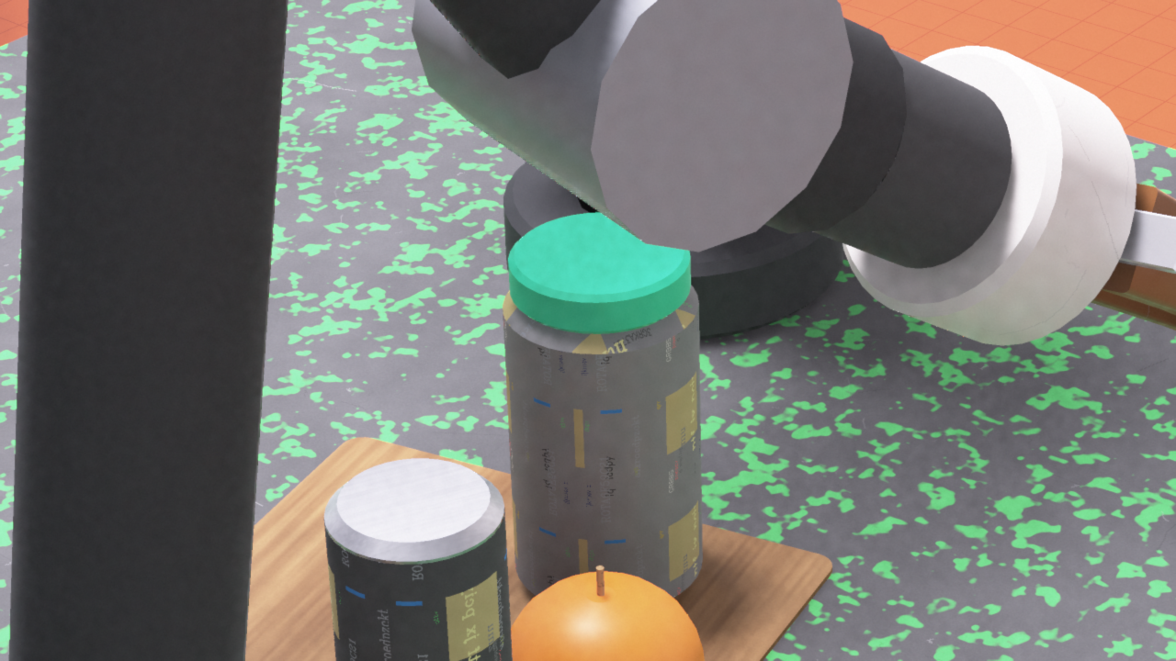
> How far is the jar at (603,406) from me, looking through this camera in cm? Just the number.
108.5
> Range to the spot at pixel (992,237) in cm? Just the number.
83.3
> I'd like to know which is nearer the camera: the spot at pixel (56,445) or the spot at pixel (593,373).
spot at pixel (56,445)
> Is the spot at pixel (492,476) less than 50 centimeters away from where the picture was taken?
No
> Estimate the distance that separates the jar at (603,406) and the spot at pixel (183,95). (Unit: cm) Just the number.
41.8
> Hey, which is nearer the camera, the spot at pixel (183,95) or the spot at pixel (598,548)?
spot at pixel (183,95)
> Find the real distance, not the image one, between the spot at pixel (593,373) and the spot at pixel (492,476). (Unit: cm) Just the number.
14.8
